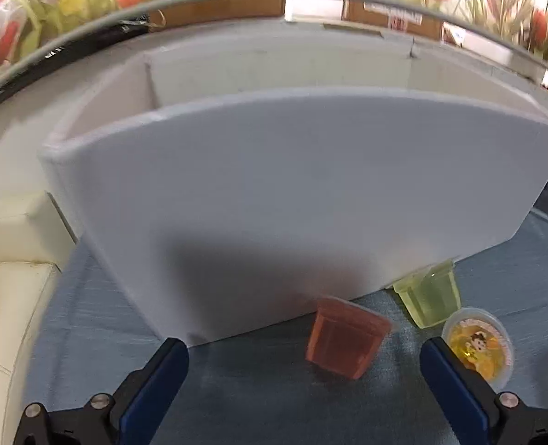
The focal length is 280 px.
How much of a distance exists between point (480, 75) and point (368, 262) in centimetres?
21.9

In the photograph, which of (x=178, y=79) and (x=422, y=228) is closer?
(x=422, y=228)

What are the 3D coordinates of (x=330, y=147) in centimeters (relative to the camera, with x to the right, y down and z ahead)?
(1.6, -2.2, 7.9)

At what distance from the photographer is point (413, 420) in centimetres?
10.1

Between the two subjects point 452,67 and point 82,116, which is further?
point 452,67

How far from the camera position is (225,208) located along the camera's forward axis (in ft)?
0.275

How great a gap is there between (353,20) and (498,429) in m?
0.654

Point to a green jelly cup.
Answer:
[429, 299]

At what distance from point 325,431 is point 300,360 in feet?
0.129

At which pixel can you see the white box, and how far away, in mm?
[312, 198], 91 mm

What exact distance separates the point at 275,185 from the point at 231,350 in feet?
0.314

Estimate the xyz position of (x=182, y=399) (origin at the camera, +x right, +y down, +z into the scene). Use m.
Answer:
(-0.048, 0.085, 0.116)

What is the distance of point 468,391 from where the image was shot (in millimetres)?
59

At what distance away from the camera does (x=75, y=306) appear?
0.507 feet

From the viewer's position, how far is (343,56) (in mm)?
246

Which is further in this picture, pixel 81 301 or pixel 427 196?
pixel 81 301

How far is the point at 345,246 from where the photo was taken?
114 mm

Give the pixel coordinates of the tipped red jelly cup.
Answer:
(344, 340)

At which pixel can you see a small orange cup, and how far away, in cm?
(480, 345), 9.9 cm

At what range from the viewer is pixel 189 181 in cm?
7.4

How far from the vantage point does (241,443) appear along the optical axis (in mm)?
100
